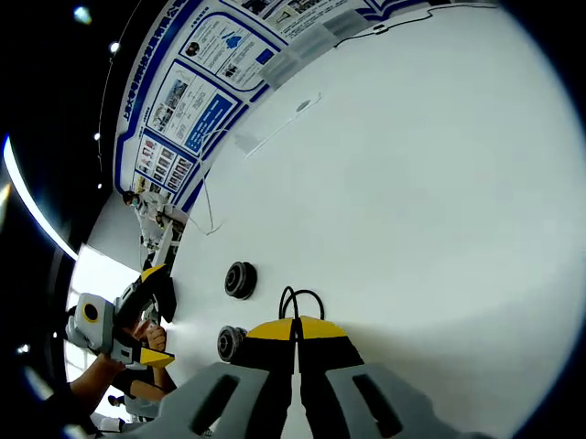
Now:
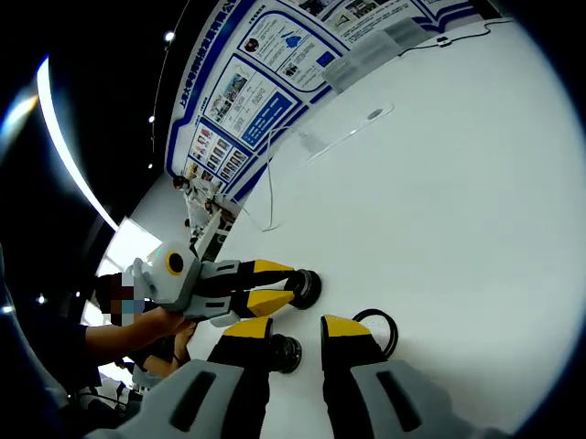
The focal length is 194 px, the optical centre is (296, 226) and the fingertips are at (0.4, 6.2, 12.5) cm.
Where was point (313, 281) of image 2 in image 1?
[247, 272]
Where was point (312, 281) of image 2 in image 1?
[247, 271]
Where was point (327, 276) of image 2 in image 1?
[263, 265]
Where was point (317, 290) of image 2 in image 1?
[252, 279]
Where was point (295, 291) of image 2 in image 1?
[232, 284]
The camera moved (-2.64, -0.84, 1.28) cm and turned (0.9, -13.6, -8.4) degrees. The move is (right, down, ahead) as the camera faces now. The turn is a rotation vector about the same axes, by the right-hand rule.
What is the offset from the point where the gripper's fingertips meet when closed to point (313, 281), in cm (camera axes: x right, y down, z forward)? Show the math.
Match in image 1: (247, 272)
Lens distortion: too large to triangulate
Depth ≈ 19.3 cm
Right of the camera ≈ 1.7 cm
Down from the camera ≈ 5.7 cm
From the fingertips = (right, down, depth) - fingertips = (1.7, 5.7, 19.3) - (0.4, 6.2, 12.5) = (1.3, -0.5, 6.8) cm
Between the fingers? no
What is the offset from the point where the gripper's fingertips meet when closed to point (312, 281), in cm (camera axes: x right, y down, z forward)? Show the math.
Match in image 1: (247, 271)
Lens distortion: too large to triangulate
Depth ≈ 19.3 cm
Right of the camera = (x - centre x) × depth / focal length = (312 - 296) × 19.3 / 194 = 1.6 cm
Down from the camera = (y - centre y) × depth / focal length = (281 - 226) × 19.3 / 194 = 5.5 cm
From the fingertips = (right, down, depth) - fingertips = (1.6, 5.5, 19.3) - (0.4, 6.2, 12.5) = (1.2, -0.7, 6.8) cm
Between the fingers? no
